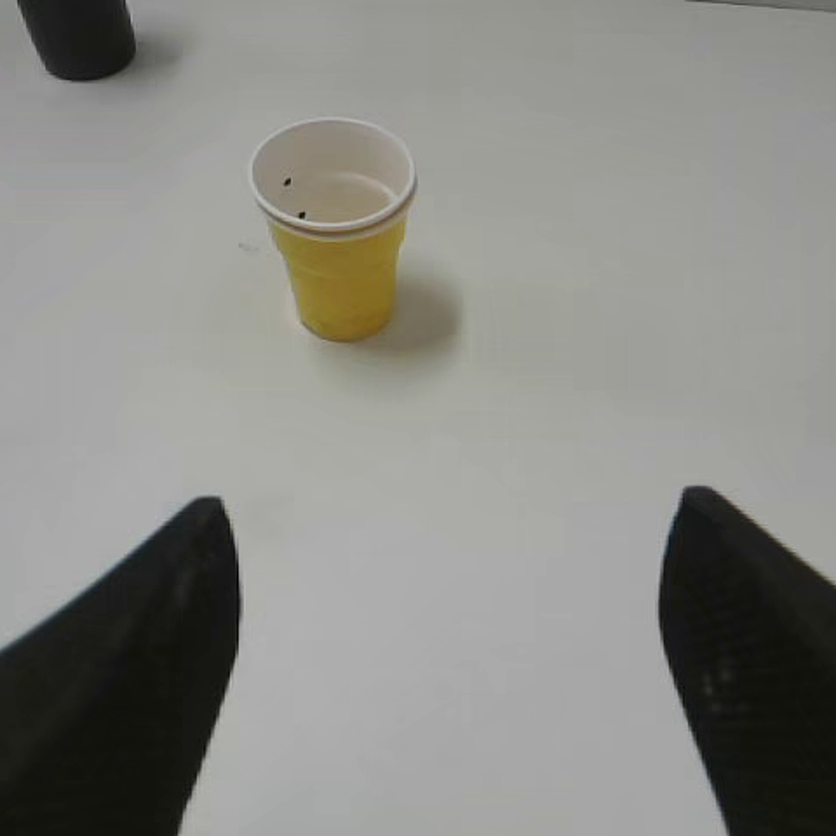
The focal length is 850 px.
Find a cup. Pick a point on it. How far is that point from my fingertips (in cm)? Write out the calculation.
Where the fingertips would meet: pixel (457, 565), depth ≈ 12.1 cm
Cup: pixel (331, 182), depth ≈ 39.1 cm
Ahead = object depth - fingertip depth = 39.1 - 12.1 = 27.0 cm
Right of the fingertips ≈ -6.0 cm
Down from the fingertips ≈ -11.9 cm
Total distance = √(ahead² + right² + down²) = √(27.0² + (-6.0)² + (-11.9)²) = 30.1 cm
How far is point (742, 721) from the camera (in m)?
0.097
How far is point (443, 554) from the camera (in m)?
0.339
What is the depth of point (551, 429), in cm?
37.6
